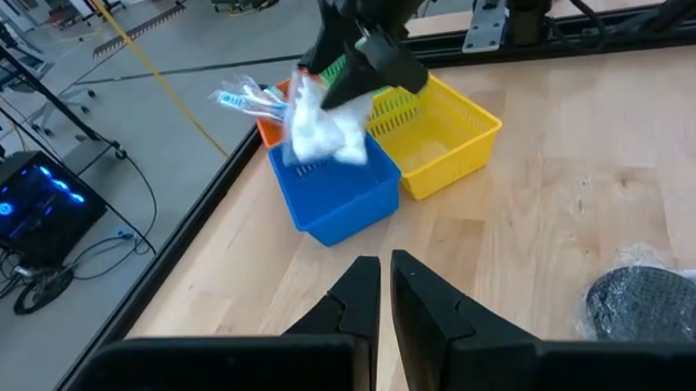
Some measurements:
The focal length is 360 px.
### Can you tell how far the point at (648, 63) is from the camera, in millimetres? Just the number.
421

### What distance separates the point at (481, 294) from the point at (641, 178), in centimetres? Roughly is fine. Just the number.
19

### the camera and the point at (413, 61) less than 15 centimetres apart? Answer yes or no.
No

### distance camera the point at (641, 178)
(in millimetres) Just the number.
327

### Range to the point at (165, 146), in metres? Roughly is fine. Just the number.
2.51

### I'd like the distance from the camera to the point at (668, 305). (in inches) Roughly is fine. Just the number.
9

